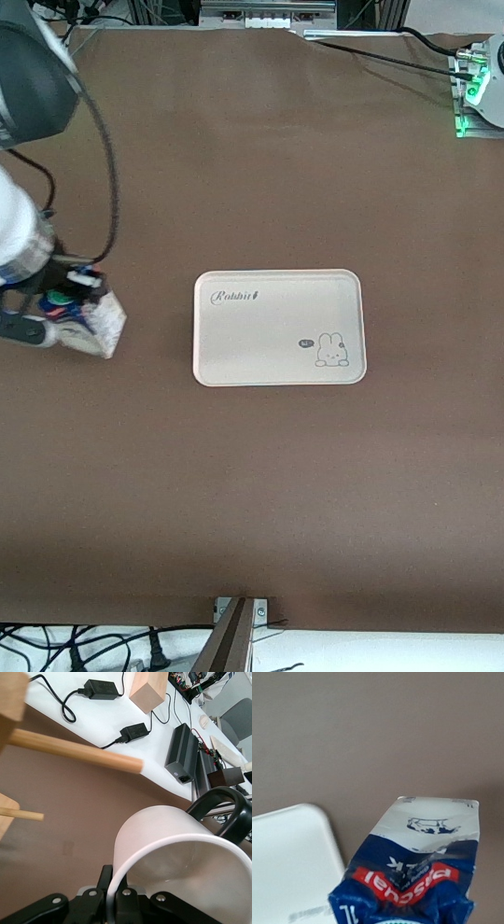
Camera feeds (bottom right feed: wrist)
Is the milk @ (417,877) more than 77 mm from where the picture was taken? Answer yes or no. Yes.
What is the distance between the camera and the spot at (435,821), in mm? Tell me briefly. Somewhere near 218 mm.
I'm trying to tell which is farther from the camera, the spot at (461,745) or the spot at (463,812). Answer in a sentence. The farther one is the spot at (461,745).
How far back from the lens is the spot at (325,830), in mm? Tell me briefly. About 486 mm from the camera.
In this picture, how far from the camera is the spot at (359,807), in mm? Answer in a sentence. Its depth is about 481 mm.
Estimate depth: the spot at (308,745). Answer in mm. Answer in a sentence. I'd say 476 mm.
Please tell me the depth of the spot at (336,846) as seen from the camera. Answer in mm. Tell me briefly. Maybe 491 mm.
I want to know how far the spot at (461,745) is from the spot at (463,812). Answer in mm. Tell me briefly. Just about 225 mm.
